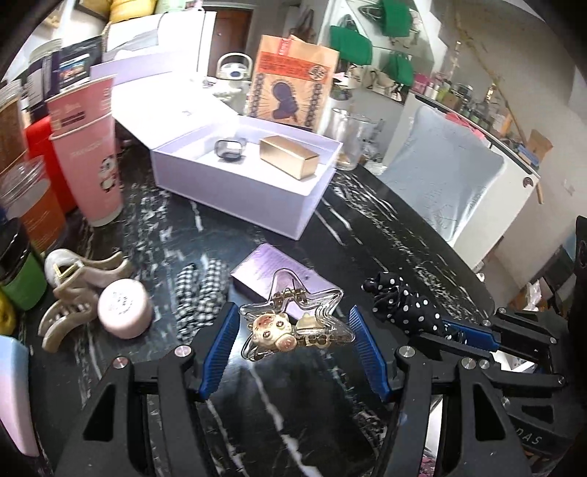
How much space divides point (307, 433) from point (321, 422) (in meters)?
0.013

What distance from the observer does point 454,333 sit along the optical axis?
0.334 feet

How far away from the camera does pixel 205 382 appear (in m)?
0.064

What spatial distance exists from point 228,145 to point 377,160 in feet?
6.120

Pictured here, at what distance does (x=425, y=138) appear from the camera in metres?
0.737

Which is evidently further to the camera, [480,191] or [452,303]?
[480,191]

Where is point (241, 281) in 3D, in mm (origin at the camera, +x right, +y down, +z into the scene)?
(-43, 28, 188)

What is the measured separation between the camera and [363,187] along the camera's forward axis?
1.266ft

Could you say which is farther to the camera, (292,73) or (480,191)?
(480,191)

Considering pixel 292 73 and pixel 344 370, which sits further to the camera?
pixel 292 73

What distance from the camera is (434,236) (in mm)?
331

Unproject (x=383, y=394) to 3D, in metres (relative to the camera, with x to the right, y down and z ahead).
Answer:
(0.032, 0.051, 0.062)

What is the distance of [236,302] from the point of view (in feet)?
0.623

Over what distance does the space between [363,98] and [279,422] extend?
8.718 feet

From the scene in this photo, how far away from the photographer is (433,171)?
734 mm

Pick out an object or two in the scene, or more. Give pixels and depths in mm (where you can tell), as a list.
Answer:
- small grey case [229,148]: 332 mm
- lilac card [268,271]
- clear star-shaped hair clip [293,322]
- checkered scrunchie [197,290]: 170 mm
- glass [352,138]
- gold block [287,155]: 334 mm

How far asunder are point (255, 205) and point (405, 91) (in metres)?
2.792

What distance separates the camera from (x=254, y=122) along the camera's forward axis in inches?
15.51
